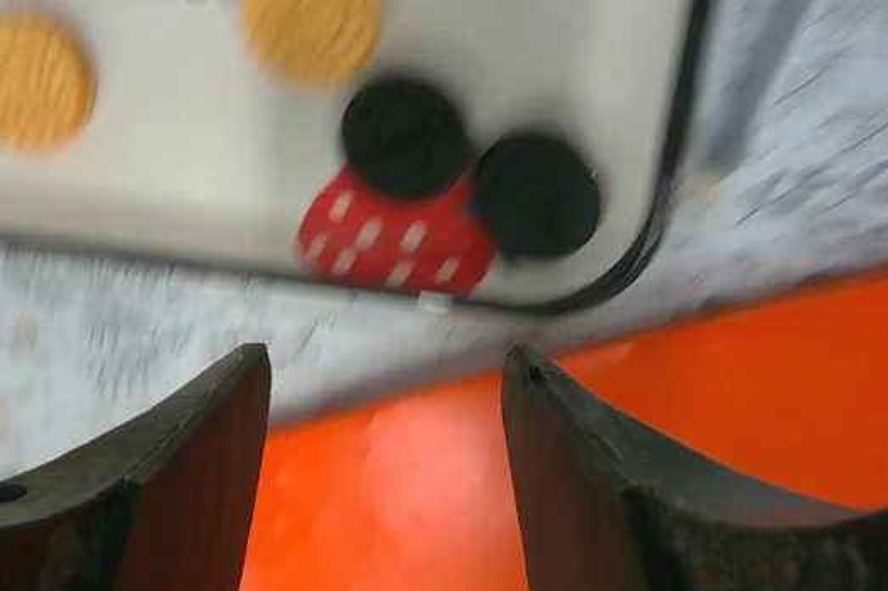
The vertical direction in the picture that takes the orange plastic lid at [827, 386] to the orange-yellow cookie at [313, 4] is up.
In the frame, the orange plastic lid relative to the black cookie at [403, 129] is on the right.
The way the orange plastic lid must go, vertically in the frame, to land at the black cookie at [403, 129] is up.
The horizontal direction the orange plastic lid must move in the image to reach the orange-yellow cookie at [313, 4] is left.
